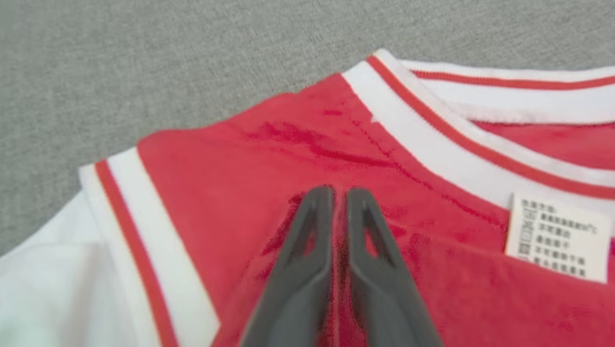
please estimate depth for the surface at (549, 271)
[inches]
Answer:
4.0 inches
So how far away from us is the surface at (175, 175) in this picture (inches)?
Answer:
4.7 inches
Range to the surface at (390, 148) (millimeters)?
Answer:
119 millimeters
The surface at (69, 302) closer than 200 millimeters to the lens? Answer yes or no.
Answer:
yes
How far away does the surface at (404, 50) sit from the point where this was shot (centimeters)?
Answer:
14.8 centimeters
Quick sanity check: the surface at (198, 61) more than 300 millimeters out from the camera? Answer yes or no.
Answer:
no
